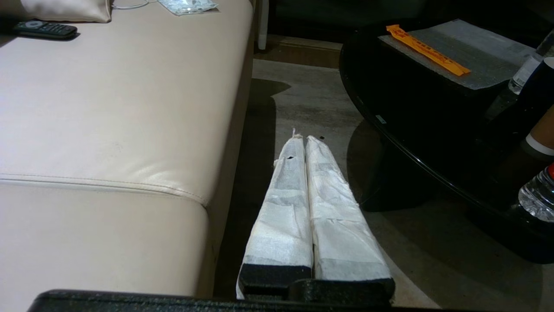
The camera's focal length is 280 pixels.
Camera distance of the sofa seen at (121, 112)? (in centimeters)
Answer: 47.0 centimeters.
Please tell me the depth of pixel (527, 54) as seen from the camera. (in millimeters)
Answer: 837 millimeters.
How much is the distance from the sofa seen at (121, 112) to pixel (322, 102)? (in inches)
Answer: 38.7 inches.
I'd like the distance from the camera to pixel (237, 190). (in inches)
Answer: 35.9 inches.
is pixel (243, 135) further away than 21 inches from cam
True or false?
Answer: True.
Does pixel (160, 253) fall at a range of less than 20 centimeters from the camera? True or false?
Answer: False.
